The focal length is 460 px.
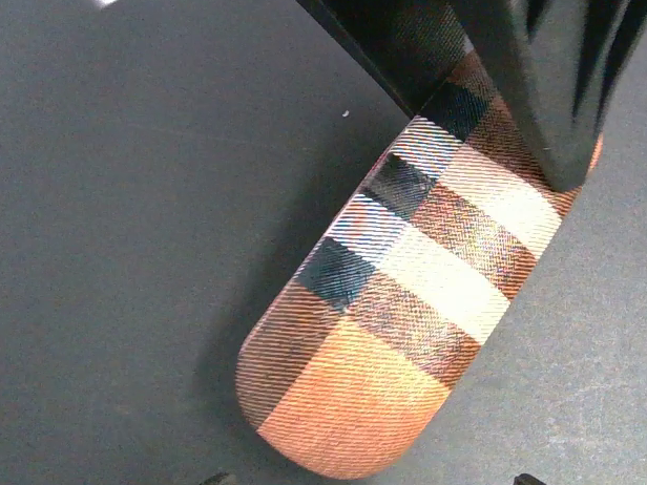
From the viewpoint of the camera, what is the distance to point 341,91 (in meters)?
0.204

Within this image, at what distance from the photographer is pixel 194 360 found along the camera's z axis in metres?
0.168

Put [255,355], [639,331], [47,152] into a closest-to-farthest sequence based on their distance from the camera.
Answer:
[255,355]
[639,331]
[47,152]

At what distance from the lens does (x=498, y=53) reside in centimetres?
9.2

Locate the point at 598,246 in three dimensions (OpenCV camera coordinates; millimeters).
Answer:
(112, 1, 177)

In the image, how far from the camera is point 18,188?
19.0 cm

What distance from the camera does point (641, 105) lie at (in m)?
0.200

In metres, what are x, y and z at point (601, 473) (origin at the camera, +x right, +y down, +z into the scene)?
(0.097, 0.081, 0.150)

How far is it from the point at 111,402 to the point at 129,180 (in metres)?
0.084

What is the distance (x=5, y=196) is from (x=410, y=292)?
0.534ft

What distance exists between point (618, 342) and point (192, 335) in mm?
160

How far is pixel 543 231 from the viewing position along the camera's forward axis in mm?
126

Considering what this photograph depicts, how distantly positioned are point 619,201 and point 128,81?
0.216 m

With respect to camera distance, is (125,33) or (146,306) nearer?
(146,306)

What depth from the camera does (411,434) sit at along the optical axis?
0.125 metres

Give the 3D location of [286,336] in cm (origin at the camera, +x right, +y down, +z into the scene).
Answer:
(-1.0, 2.5, 12.3)

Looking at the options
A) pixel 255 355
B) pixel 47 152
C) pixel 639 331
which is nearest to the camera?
pixel 255 355

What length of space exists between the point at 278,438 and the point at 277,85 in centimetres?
14.6

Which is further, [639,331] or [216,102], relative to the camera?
[216,102]

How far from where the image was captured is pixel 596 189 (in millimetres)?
186

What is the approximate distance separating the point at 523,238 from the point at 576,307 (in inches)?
2.67

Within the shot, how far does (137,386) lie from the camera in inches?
6.51

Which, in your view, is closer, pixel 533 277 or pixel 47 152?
pixel 533 277
